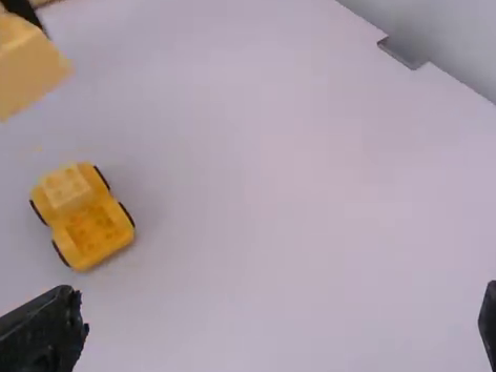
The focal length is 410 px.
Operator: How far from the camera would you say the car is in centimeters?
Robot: 34.2 centimeters.
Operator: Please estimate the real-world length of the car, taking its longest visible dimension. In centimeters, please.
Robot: 8.7 centimeters end to end.
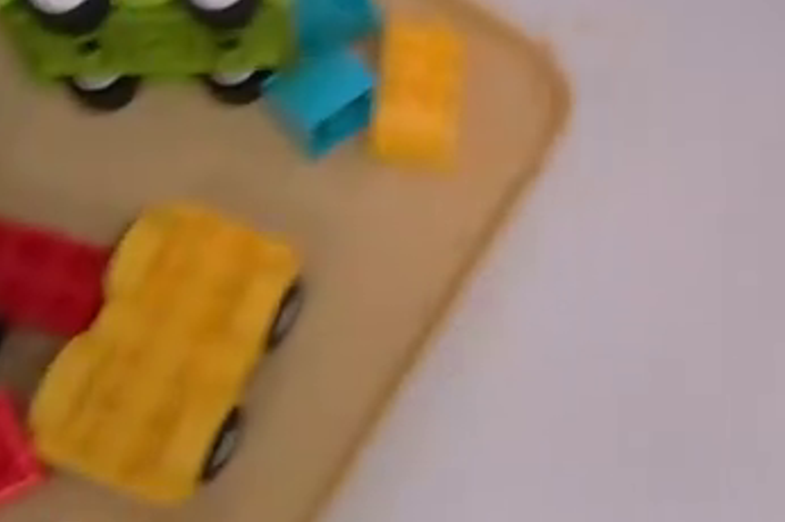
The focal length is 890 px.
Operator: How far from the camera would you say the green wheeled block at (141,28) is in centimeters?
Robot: 29.8 centimeters.
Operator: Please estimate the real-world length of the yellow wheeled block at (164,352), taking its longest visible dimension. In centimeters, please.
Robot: 9.6 centimeters end to end.
